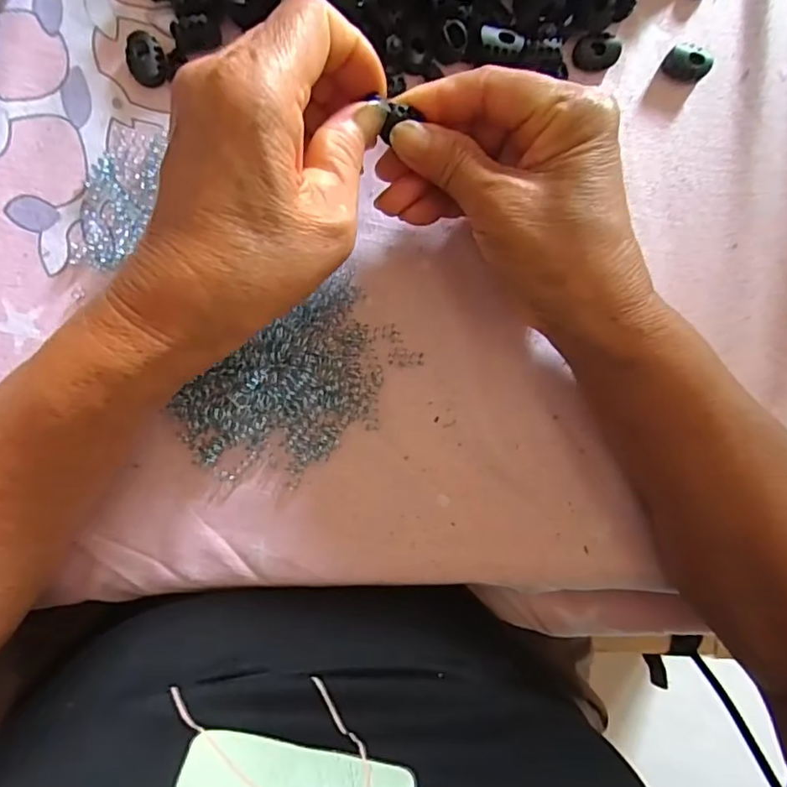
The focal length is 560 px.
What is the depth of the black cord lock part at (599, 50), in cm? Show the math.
Opposite edges: (571, 52), (621, 52)
Real size ~ 2.5 cm
Apparent size = 621 - 571 = 50 px
Distance from the camera = focal length * real size / apparent size = 560 * 2.5 / 50 = 28.0 cm
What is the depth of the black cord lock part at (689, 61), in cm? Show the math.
Opposite edges: (660, 64), (713, 64)
Real size ~ 2.7 cm
Apparent size = 713 - 660 = 53 px
Distance from the camera = focal length * real size / apparent size = 560 * 2.7 / 53 = 28.5 cm
